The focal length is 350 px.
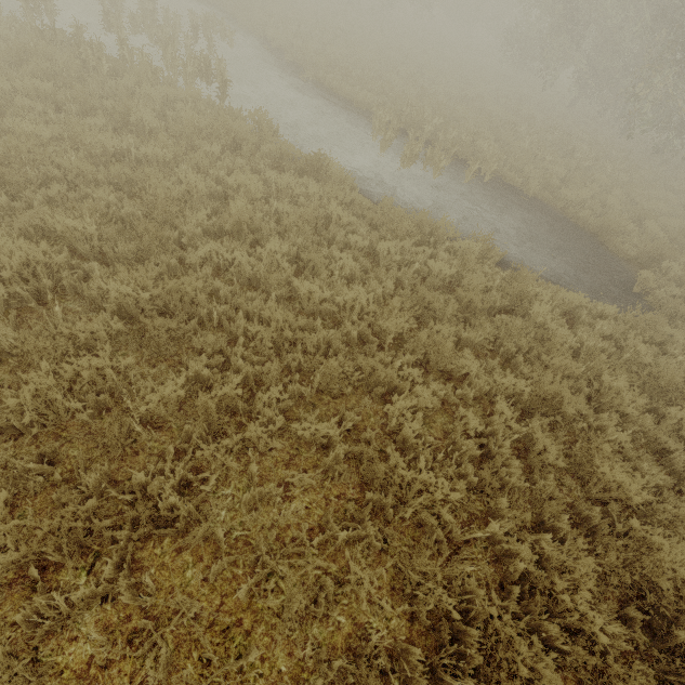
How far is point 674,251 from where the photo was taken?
9.69m

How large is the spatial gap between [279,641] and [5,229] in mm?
5792

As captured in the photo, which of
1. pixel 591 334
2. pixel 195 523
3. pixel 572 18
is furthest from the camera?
pixel 572 18

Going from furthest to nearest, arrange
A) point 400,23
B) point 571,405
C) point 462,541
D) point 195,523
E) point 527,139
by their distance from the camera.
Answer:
1. point 400,23
2. point 527,139
3. point 571,405
4. point 462,541
5. point 195,523

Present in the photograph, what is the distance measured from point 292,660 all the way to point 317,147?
10.9 metres

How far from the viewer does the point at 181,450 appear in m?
3.63

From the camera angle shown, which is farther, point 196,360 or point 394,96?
point 394,96

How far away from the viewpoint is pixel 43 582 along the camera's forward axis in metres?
2.83

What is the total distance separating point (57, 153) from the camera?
603 centimetres

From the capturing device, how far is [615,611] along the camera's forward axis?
3.60 m

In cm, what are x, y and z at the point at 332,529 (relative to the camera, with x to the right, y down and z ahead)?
(-10, 187, 345)

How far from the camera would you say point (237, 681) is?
8.85ft

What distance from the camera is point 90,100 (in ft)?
24.3

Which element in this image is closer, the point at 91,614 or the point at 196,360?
the point at 91,614

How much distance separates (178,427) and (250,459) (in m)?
0.88

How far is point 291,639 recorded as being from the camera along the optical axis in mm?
2969

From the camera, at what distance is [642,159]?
16613mm

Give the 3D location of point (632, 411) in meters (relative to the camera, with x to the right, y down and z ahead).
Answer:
(4.28, 1.02, 5.09)

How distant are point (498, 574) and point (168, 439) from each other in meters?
3.82

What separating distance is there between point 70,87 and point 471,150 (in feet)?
36.7

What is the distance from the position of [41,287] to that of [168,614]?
3.99 metres

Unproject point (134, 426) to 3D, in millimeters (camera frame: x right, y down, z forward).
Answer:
(-2132, 866, 3561)
